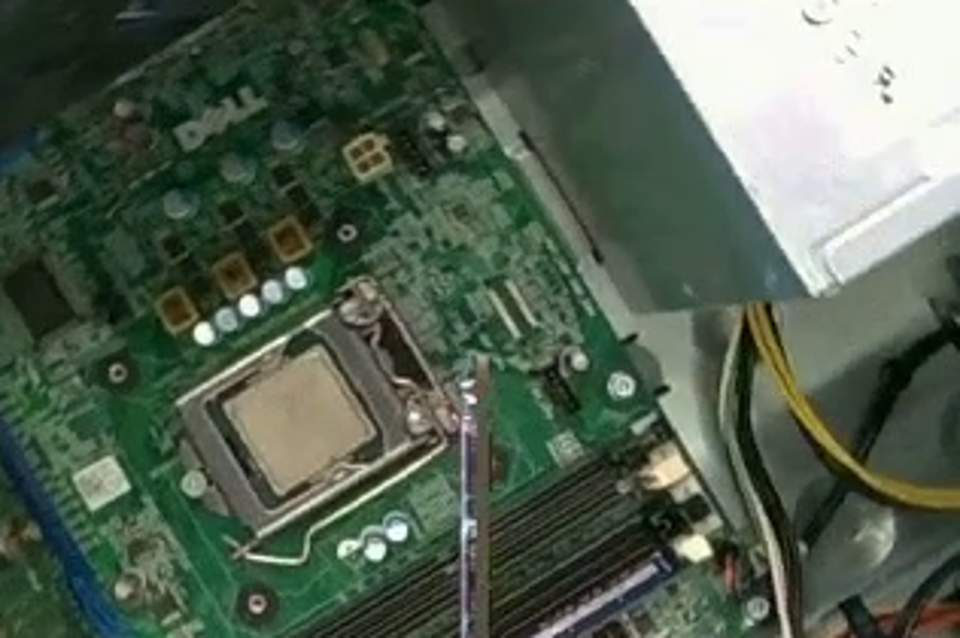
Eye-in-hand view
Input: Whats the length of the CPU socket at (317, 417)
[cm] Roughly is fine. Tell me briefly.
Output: 7 centimeters end to end.
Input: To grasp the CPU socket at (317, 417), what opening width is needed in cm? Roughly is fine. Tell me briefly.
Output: Something like 5 centimeters.
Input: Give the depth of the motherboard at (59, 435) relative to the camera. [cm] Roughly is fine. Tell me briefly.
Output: The camera is 34 centimeters from the motherboard at (59, 435).
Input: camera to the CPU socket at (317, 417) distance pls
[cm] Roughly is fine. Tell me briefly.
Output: Estimated at 33 centimeters.
